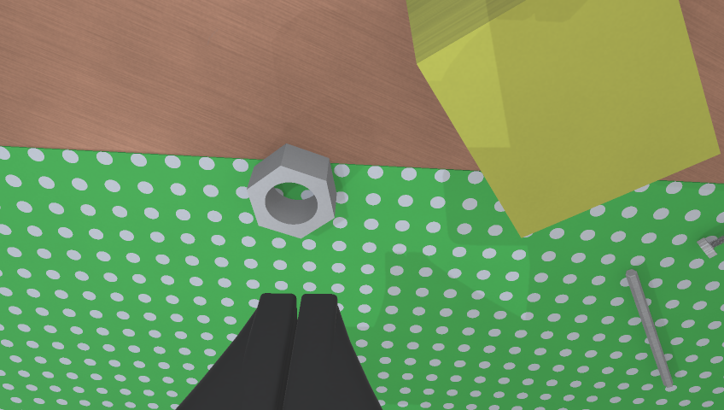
(1) Depth of the nut located at 284,207 minus depth of the block located at 565,96, in m?
Solution: 0.068 meters
(2) Depth of the spot at pixel 253,288 minus depth of the spot at pixel 607,112, in m?
Solution: 0.099 meters
(3) Depth of the spot at pixel 458,219 minus depth of the spot at pixel 78,58, in m?
Solution: 0.034 meters
(4) Range to the spot at pixel 400,171, in m?
Solution: 0.178 meters
